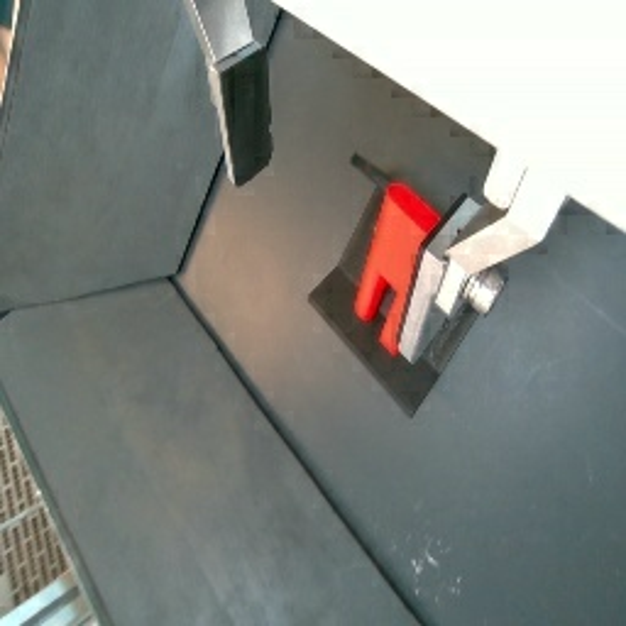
How much more distant from the viewpoint is pixel (213, 333) than pixel (370, 91)?
Answer:
It's 111 mm deeper.
Depth of pixel (314, 133) from the viewer?
Answer:
I'd estimate 375 mm.
hey which is further back, pixel (106, 245) or pixel (309, 279)
Answer:
It would be pixel (106, 245).
Am I right that pixel (534, 519) is closer to the camera than pixel (79, 451), or not?
Answer:
yep
In three-dimensional space, how far apart are pixel (106, 245) and pixel (370, 91)?
Answer:
I get 327 mm.
